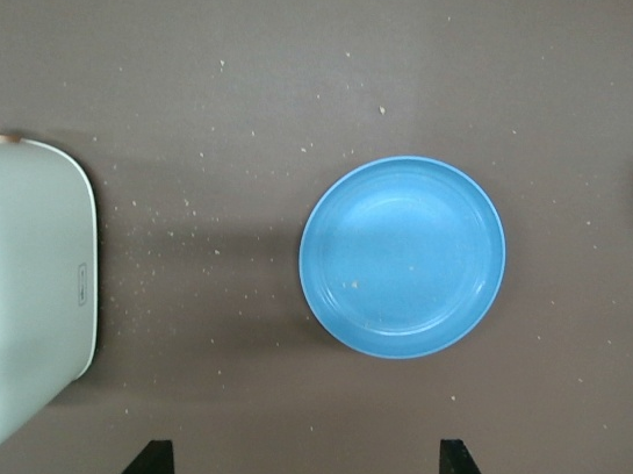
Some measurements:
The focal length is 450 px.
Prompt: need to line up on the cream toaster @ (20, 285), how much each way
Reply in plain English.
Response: 20.8 centimeters left and 4.5 centimeters up in the end effector's frame.

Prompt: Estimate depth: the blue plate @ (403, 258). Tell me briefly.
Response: The camera is 44.6 centimeters from the blue plate @ (403, 258).

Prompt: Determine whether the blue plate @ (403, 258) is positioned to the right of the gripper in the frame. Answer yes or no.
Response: yes

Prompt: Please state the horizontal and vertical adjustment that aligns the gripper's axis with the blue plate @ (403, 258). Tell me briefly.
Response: Shift 7.5 centimeters right and 5.7 centimeters up.

